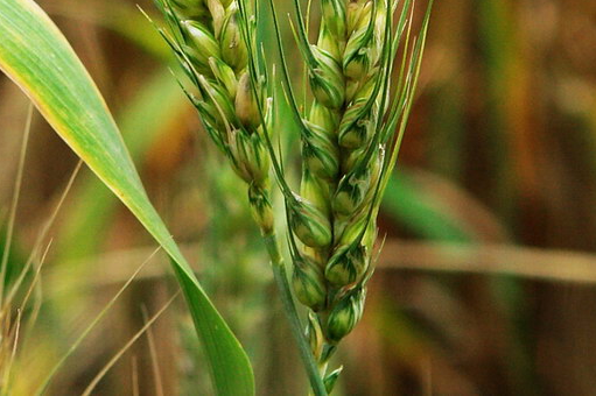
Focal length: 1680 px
Which is further off, the green stalk at pixel [293, 316] or point [235, 248]?
A) the green stalk at pixel [293, 316] B) point [235, 248]
Answer: B
How much distance separates the camera from point [223, 115]?
A) 584 millimetres B) 286 millimetres
Answer: B
what depth is point [335, 1] at
A) 854 millimetres B) 497 millimetres C) 289 millimetres
Answer: C
Is point [70, 98] nearer than 600 millimetres to the camera or not?
A) No B) Yes
Answer: B
How much is the distance from point [223, 115] to the green stalk at pixel [293, 316]?
A) 18 millimetres B) 9 millimetres C) 36 millimetres
Answer: C
Estimate the distance that separates point [335, 1] and point [70, 98].
A) 97 millimetres B) 16 millimetres C) 53 millimetres D) 29 millimetres
Answer: C
